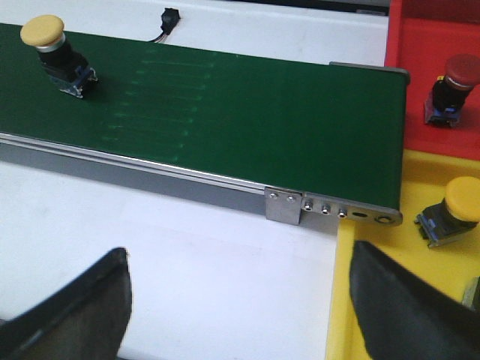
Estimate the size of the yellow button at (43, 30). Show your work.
Real size ≈ 3.9 cm
Edges: (21, 30), (62, 30)
Apparent size = 62 - 21 = 41 px
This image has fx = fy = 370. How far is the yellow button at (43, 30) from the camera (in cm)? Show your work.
Depth = focal length * real size / apparent size = 370 * 3.9 / 41 = 35.2 cm
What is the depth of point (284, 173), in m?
0.320
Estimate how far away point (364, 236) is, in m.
0.356
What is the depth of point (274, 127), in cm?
34.4
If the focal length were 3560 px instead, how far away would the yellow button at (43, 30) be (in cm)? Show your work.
Depth = focal length * real size / apparent size = 3560 * 3.9 / 41 = 338.6 cm
